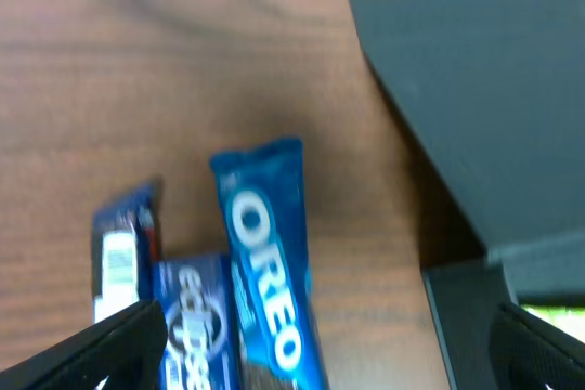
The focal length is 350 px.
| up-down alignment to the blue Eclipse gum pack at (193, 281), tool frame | 48mm down |
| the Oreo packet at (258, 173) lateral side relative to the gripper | left |
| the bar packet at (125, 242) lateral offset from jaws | 102mm left |
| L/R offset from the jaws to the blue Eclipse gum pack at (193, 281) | 67mm left |
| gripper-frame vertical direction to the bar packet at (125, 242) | down |
